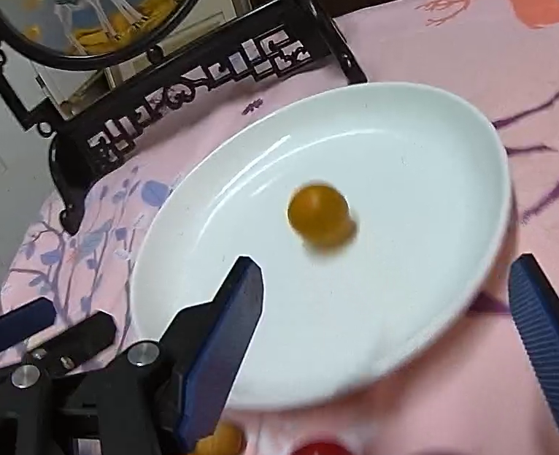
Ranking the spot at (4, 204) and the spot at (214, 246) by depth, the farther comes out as the spot at (4, 204).
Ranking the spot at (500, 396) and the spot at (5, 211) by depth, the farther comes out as the spot at (5, 211).
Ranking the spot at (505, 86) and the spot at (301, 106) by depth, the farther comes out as the spot at (301, 106).
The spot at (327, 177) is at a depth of 328 mm.
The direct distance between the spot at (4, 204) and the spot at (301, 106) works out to 1233 mm.
